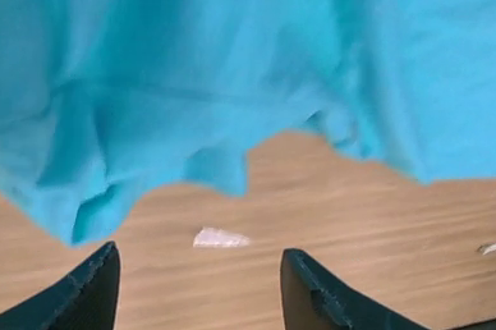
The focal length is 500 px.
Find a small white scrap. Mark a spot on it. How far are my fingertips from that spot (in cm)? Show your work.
Where the fingertips would meet: pixel (203, 253), depth ≈ 14.9 cm
Small white scrap: pixel (211, 237), depth ≈ 27.6 cm
Ahead = object depth − fingertip depth = 27.6 − 14.9 = 12.7 cm
Right of the fingertips ≈ 0.2 cm
Down from the fingertips ≈ 0.7 cm
Distance = √(ahead² + right² + down²) = √(12.7² + 0.2² + 0.7²) = 12.7 cm
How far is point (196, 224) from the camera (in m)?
0.267
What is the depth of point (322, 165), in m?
0.271
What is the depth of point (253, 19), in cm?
20.4
